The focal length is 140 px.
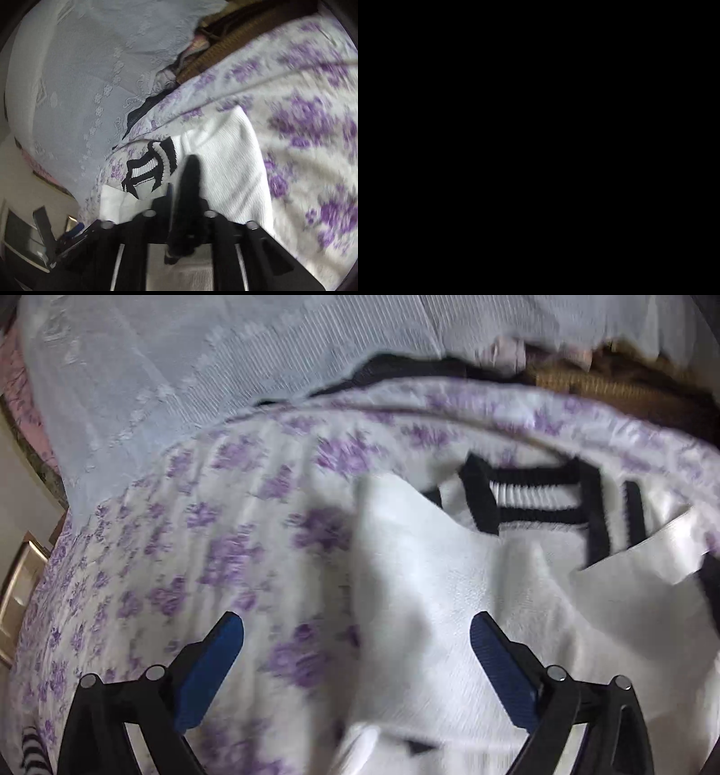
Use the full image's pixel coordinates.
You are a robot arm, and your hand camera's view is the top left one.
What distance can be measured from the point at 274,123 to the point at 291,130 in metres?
0.019

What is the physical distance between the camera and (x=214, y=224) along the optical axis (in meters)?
0.077

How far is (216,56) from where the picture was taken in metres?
0.316

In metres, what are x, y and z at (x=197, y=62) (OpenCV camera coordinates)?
(0.052, -0.271, 0.348)

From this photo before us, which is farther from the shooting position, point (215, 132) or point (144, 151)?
point (144, 151)

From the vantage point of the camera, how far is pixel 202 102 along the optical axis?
7.32 inches

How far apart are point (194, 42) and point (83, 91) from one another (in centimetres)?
46.6

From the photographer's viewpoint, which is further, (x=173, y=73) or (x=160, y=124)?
(x=173, y=73)

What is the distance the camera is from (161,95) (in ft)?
1.505

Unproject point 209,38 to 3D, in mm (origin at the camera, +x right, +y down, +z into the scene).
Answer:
(93, -358, 318)

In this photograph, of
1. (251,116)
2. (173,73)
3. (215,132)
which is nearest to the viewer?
(251,116)

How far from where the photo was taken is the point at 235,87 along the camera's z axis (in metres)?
0.145

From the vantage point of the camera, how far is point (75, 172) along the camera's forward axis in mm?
726

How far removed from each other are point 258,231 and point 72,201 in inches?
78.20

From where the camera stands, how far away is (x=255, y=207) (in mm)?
85

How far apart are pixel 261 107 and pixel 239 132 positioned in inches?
1.45

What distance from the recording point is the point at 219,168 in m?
0.130
